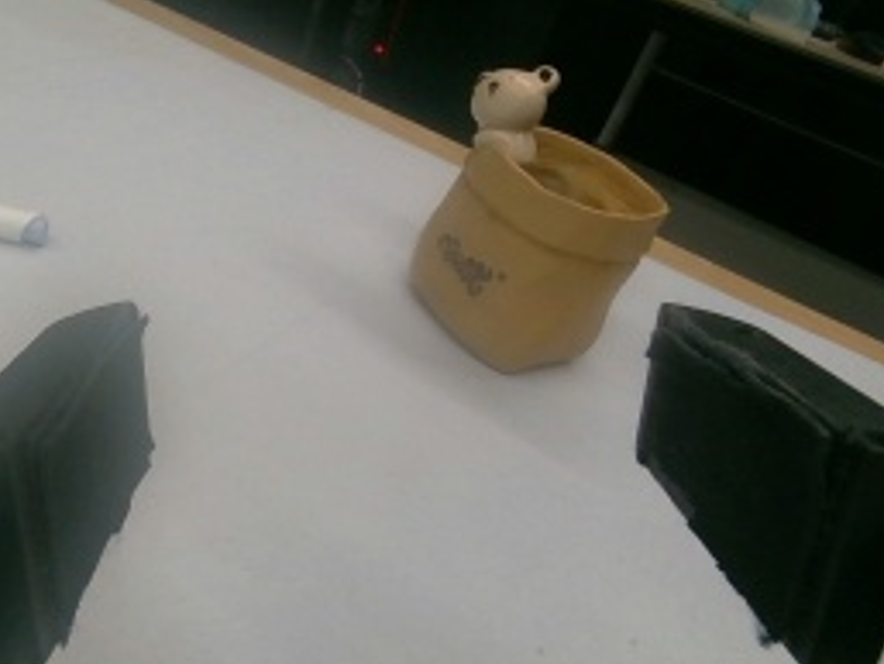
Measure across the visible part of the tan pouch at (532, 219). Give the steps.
Actual size ≈ 10.1 cm
Edge pixels: (465, 345), (577, 139)
Size in the image = √((577 - 465)² + (345 - 139)²) = 234 px
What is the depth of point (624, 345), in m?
0.348
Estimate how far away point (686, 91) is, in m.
1.543
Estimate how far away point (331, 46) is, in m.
1.972
